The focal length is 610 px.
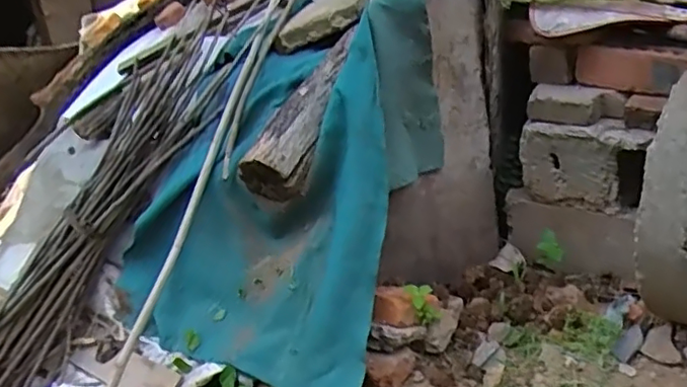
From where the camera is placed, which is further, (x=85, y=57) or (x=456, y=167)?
(x=85, y=57)

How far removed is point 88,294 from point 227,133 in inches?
20.18

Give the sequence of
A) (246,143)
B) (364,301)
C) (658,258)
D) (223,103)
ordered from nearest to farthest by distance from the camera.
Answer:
(658,258) → (364,301) → (246,143) → (223,103)

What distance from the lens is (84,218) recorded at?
146.2cm

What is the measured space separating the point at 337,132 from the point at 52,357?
33.41 inches

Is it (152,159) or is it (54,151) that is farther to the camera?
(54,151)

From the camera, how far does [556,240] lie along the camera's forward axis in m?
1.49

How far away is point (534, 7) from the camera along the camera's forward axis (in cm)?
135.8

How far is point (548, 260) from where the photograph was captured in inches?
59.24

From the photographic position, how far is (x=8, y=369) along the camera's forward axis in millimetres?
1366

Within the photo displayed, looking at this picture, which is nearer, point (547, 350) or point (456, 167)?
point (547, 350)

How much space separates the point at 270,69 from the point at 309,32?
14.3cm

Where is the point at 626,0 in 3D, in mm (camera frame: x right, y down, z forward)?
(603, -411, 1295)

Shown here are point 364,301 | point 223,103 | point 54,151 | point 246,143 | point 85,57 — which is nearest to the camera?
point 364,301

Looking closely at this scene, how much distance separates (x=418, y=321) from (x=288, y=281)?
293 mm

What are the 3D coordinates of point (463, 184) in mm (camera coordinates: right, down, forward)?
(289, -21, 1465)

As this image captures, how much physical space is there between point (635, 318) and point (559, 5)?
70.0 cm

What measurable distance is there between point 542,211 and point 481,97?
320 millimetres

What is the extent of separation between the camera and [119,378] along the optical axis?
4.055 feet

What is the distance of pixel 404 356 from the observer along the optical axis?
128.6 cm

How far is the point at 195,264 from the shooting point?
4.605 ft

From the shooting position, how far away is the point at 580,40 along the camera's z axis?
52.63 inches

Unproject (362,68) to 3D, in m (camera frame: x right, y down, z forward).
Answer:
(0.039, -0.263, 1.276)
